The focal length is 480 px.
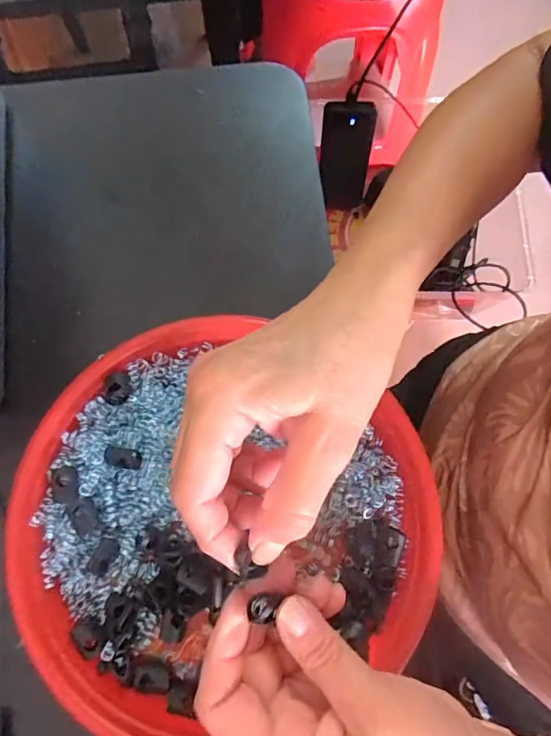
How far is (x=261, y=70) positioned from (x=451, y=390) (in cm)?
29.9

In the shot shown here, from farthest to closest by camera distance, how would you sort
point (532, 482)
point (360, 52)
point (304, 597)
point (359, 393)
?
point (360, 52)
point (532, 482)
point (304, 597)
point (359, 393)

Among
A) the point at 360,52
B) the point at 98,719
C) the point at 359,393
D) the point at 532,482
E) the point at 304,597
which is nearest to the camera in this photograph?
the point at 359,393

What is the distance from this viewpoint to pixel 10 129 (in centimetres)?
36.0

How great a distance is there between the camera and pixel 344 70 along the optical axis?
1314mm

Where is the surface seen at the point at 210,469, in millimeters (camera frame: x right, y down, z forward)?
(-26, 40, 187)

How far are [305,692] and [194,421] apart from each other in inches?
5.20

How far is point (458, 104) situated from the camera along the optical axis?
27.6 centimetres

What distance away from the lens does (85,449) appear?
0.281 meters

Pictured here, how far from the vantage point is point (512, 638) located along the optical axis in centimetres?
30.9

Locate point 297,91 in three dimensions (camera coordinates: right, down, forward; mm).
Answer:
(17, -216, 375)

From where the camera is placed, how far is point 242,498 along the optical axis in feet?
0.718

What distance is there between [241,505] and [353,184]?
0.652m

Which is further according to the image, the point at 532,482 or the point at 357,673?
the point at 532,482

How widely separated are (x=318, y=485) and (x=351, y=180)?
2.180ft

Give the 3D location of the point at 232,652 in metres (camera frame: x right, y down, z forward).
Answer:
(-0.018, 0.117, 0.196)

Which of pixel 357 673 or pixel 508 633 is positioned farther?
pixel 508 633

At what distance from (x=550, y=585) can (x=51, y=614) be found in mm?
286

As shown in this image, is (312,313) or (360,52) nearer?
(312,313)

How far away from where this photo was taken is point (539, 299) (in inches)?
36.15

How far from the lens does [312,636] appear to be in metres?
0.202

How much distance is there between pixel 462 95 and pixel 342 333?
19.0 centimetres

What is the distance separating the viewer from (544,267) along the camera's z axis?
0.873 meters
